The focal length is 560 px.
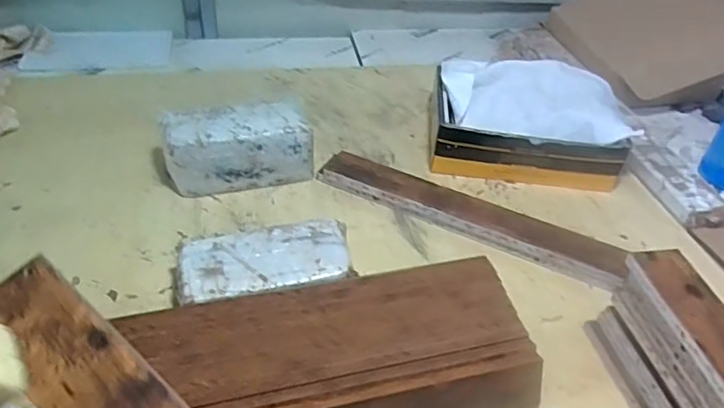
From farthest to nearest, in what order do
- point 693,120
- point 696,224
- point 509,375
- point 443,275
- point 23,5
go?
point 23,5 > point 693,120 > point 696,224 > point 443,275 > point 509,375

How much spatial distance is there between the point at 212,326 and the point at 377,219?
32.4 centimetres

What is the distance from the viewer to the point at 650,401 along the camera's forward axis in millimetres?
602

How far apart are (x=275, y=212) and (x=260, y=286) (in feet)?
0.673

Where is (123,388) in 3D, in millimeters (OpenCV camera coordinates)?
(-147, 113, 346)

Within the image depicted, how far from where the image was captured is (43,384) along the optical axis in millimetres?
342

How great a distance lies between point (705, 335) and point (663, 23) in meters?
0.872

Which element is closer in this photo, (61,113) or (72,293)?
(72,293)

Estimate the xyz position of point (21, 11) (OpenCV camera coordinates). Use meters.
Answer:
(-0.794, -0.449, 1.308)

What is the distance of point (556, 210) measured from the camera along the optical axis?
2.951ft

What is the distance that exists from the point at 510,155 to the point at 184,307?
1.795ft

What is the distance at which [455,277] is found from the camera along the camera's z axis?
0.673m

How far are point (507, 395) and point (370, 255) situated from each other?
25.6 centimetres

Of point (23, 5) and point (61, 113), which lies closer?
point (61, 113)

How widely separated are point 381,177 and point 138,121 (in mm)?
431

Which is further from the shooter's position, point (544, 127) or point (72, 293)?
point (544, 127)

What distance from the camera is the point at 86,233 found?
75.9 cm

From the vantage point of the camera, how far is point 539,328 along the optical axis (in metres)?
0.709

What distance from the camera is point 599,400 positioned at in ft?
2.067

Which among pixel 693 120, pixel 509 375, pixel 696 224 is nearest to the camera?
pixel 509 375

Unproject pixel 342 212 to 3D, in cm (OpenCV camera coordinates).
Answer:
(-3.0, 1.3, 83.9)

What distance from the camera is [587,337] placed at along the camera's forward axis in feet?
2.280

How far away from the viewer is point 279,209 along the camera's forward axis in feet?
2.782
